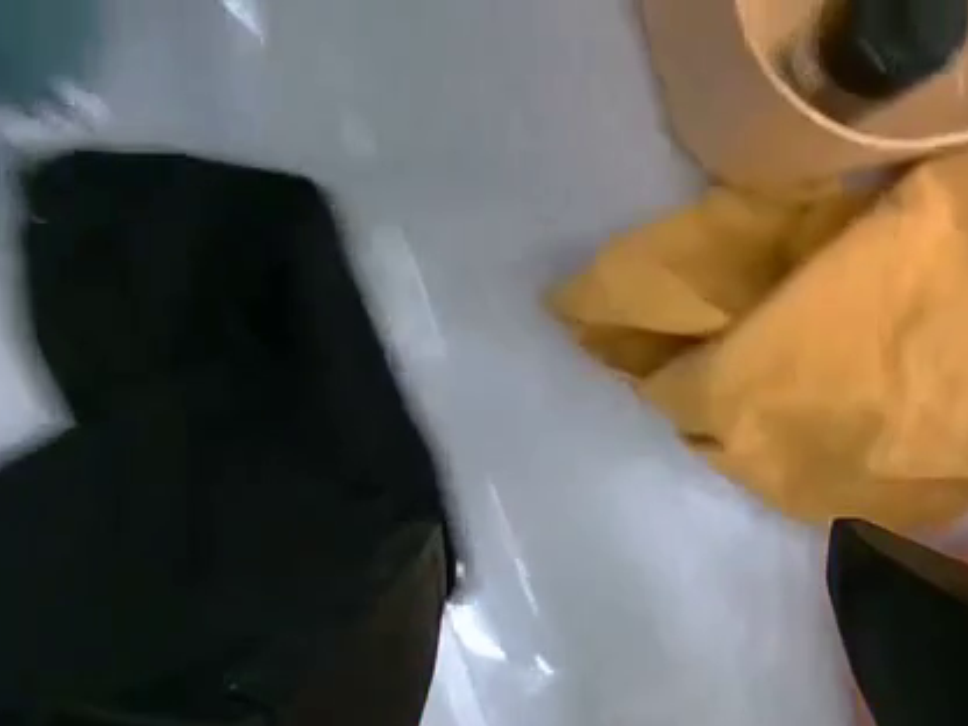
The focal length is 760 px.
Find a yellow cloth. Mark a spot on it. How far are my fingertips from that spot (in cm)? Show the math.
Where the fingertips would meet: at (649, 548), depth: about 10.9 cm
Yellow cloth: at (866, 338), depth: about 31.4 cm
Forward = object depth - fingertip depth = 31.4 - 10.9 = 20.5 cm
Right of the fingertips: about 11.0 cm
Down from the fingertips: about -5.2 cm
Total distance = sqrt(forward^2 + right^2 + down^2) = sqrt(20.5^2 + 11.0^2 + (-5.2)^2) = 23.8 cm
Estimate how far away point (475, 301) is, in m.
0.324
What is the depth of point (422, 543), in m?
0.098
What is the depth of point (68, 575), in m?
0.283
